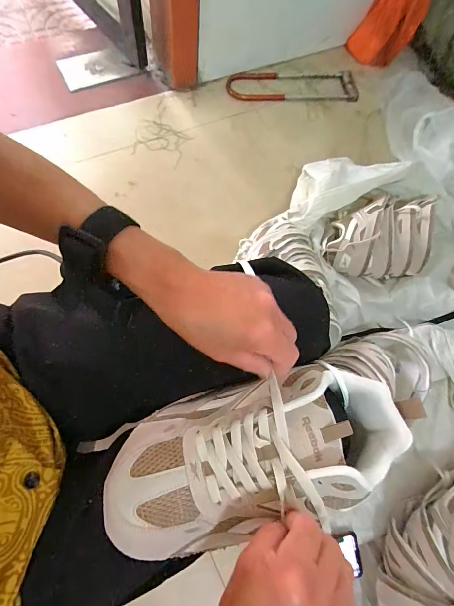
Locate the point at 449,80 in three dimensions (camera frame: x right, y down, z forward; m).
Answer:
(0.682, -0.681, 1.043)

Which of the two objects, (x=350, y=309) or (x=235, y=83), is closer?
(x=350, y=309)

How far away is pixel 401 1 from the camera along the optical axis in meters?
0.929

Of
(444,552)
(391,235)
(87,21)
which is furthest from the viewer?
(87,21)

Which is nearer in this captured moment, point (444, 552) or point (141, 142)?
point (444, 552)

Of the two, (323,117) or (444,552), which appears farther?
(323,117)

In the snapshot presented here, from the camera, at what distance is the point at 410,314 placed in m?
0.769

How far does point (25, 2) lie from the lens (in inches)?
46.49

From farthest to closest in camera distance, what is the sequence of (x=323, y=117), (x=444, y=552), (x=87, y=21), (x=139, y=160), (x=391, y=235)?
(x=87, y=21), (x=323, y=117), (x=139, y=160), (x=391, y=235), (x=444, y=552)

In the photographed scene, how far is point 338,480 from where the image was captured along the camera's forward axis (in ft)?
0.794

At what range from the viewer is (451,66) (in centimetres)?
102.1

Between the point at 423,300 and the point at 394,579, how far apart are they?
0.523m

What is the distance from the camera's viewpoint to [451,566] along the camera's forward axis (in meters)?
0.501

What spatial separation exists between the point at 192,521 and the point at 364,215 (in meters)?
0.647

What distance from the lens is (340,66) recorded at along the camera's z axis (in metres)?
1.049

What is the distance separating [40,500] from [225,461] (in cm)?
15.7

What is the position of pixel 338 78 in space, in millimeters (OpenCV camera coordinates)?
(343, -690, 1043)

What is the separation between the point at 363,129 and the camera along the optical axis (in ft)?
3.206

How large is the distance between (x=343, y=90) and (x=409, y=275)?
0.650 metres

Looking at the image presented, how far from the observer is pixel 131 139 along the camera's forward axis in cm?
88.9

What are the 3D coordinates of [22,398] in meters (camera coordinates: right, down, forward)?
(-0.182, 0.085, 0.289)

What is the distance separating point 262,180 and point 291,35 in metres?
0.434

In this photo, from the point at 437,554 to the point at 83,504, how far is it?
0.544 metres
